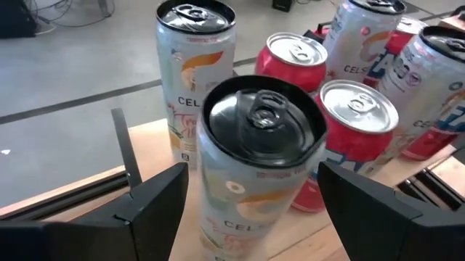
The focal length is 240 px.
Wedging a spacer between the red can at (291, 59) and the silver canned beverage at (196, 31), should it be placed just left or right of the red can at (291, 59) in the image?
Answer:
Left
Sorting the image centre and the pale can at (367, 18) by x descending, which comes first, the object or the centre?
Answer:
The object
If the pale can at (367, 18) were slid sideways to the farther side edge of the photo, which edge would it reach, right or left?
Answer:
Left
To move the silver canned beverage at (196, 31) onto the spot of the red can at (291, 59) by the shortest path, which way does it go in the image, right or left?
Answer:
Right
